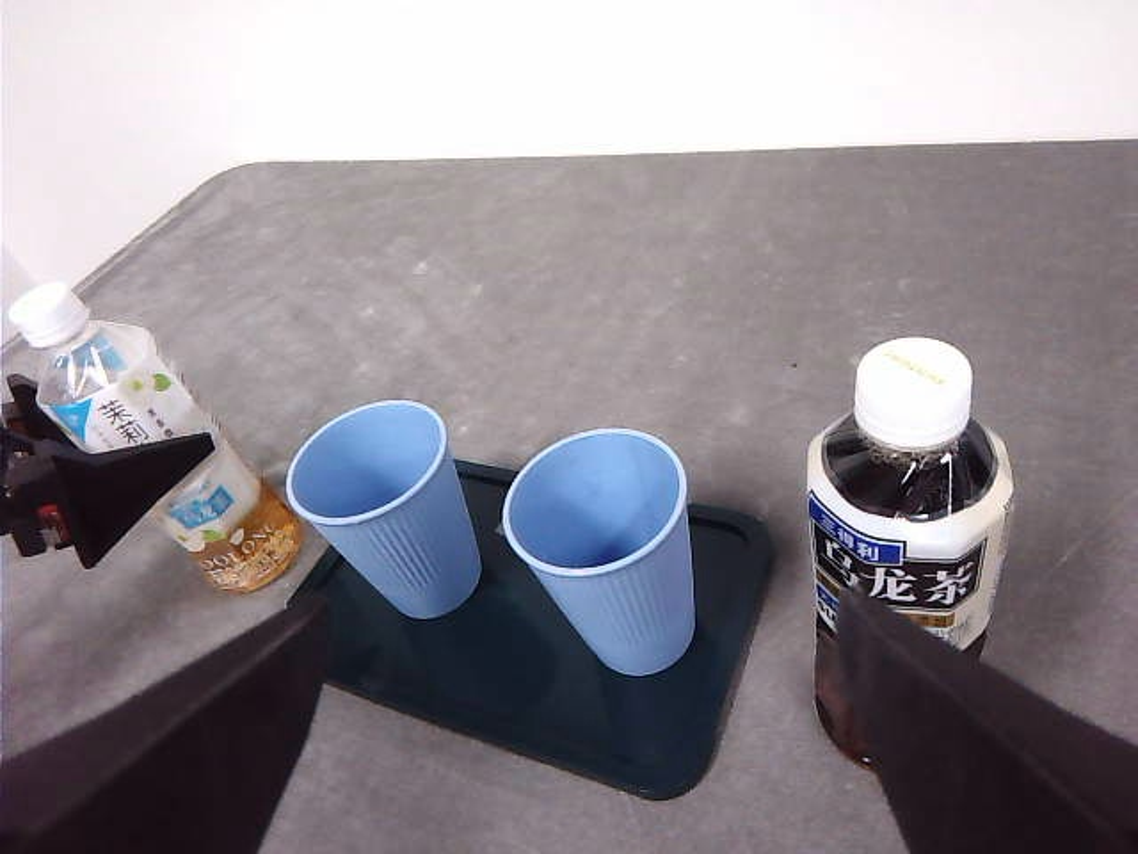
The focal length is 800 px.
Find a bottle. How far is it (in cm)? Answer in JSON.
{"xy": [112, 395], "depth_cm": 38.6}
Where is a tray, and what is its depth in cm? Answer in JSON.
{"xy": [500, 671], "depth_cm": 41.7}
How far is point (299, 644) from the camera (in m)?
0.109
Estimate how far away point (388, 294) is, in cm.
70.4
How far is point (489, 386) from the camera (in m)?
0.588
